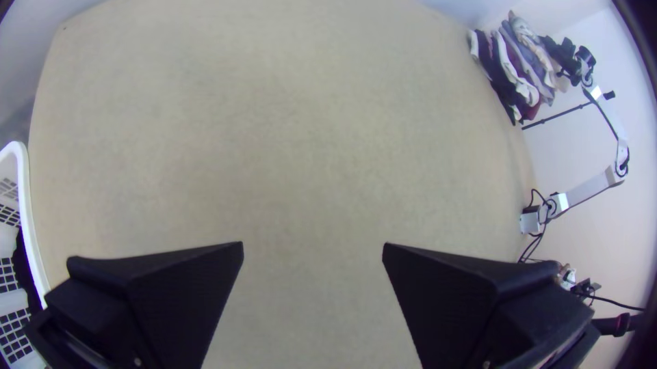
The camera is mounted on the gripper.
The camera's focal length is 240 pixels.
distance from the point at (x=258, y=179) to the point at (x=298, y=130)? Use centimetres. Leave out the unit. 7
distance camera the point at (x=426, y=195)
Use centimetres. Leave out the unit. 31
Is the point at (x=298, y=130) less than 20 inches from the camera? Yep
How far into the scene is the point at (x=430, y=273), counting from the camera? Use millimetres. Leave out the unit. 70
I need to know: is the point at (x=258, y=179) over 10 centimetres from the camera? Yep
